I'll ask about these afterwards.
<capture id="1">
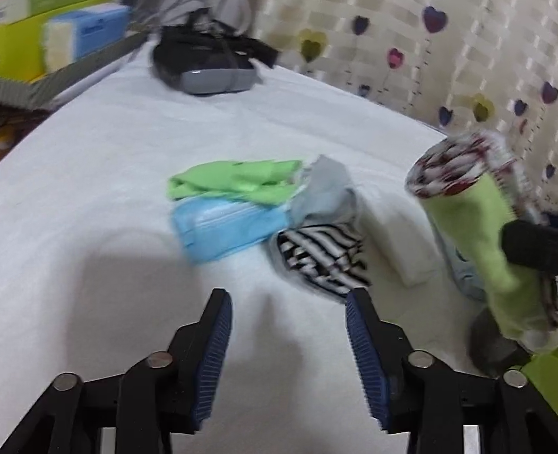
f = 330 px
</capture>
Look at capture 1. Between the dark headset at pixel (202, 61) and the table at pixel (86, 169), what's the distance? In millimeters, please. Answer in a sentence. They're about 202 millimetres apart.
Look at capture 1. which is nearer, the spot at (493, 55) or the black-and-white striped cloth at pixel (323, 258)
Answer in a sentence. The black-and-white striped cloth at pixel (323, 258) is the nearer one.
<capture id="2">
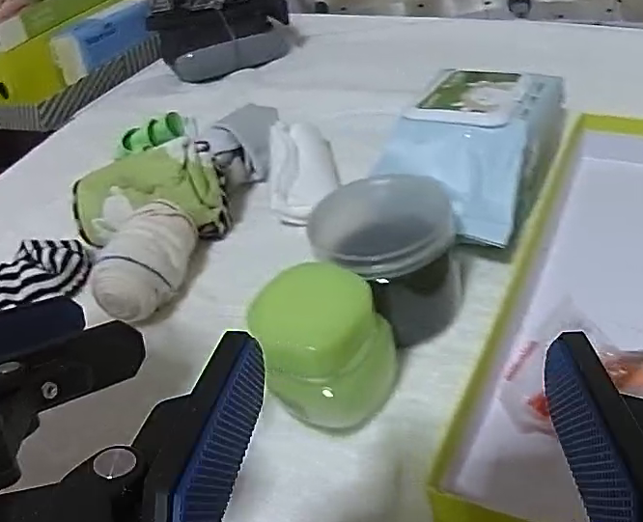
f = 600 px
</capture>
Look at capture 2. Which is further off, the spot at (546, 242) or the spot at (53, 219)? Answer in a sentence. The spot at (53, 219) is the more distant one.
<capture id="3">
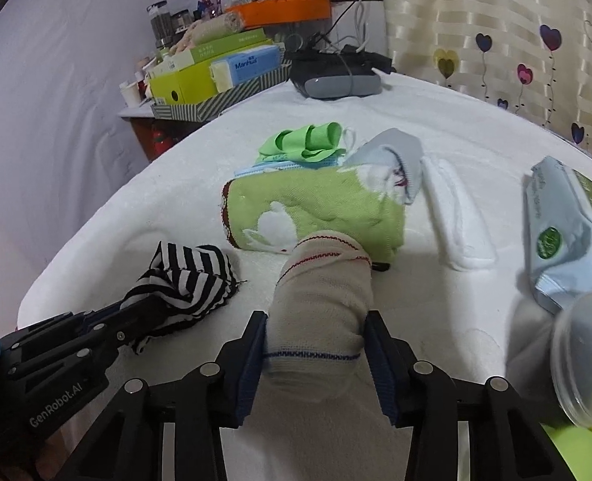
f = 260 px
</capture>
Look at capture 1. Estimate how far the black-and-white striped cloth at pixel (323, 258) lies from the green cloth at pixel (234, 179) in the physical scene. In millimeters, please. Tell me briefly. About 80 millimetres apart.
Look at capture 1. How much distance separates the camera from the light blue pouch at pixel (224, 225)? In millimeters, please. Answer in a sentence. That's 212 millimetres.
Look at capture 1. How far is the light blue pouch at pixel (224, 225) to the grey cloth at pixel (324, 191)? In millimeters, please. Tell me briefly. Just about 80 millimetres.
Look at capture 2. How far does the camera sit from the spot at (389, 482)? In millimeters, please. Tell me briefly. About 232 millimetres.
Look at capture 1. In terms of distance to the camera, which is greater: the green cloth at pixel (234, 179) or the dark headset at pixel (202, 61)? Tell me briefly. Farther: the dark headset
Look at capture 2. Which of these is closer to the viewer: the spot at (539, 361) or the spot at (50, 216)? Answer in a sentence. The spot at (539, 361) is closer to the camera.
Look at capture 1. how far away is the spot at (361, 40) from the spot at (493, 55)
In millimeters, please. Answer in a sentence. It comes to 344 millimetres.
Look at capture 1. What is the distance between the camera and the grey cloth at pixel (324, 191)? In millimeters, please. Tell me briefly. Looks like 244 millimetres.
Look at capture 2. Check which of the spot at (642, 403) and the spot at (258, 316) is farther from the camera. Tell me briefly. The spot at (258, 316), I'd say.
